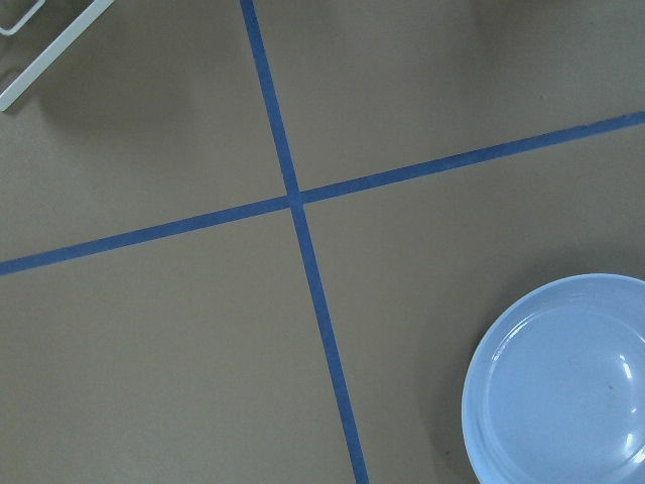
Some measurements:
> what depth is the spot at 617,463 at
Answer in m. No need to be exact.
0.36 m
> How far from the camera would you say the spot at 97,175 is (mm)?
348 mm
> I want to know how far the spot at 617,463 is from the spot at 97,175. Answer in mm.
449 mm
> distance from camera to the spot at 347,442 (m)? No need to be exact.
0.36 m
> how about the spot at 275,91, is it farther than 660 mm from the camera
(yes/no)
no
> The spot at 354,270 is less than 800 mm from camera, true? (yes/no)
yes
